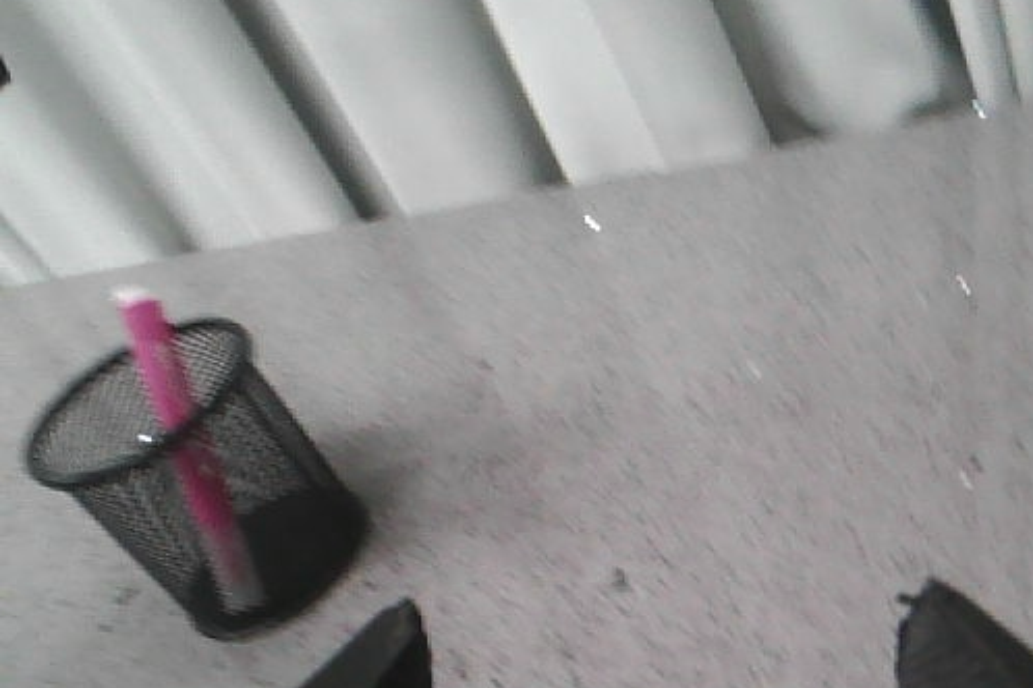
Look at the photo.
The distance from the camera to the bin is 40.2 cm.
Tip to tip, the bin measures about 12.7 cm.
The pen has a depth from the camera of 38.7 cm.
